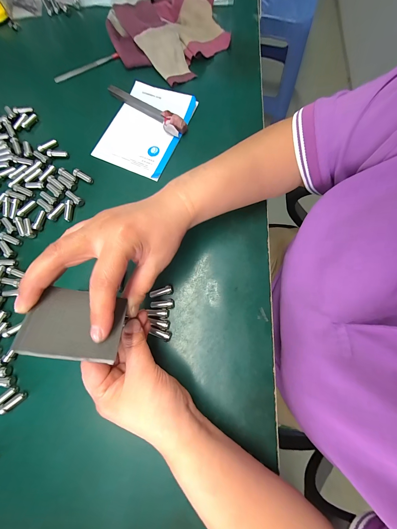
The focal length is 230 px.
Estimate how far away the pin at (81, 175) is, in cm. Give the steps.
Edges: (72, 170), (93, 182)
Real size ~ 3.3 cm
Apparent size = sqrt((93 - 72)**2 + (182 - 170)**2) = 24 px
Depth = focal length * real size / apparent size = 230 * 3.3 / 24 = 31.6 cm
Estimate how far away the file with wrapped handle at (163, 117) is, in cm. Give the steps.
Edges: (112, 85), (183, 134)
Real size ~ 12.4 cm
Apparent size = sqrt((183 - 112)**2 + (134 - 85)**2) = 86 px
Depth = focal length * real size / apparent size = 230 * 12.4 / 86 = 33.2 cm
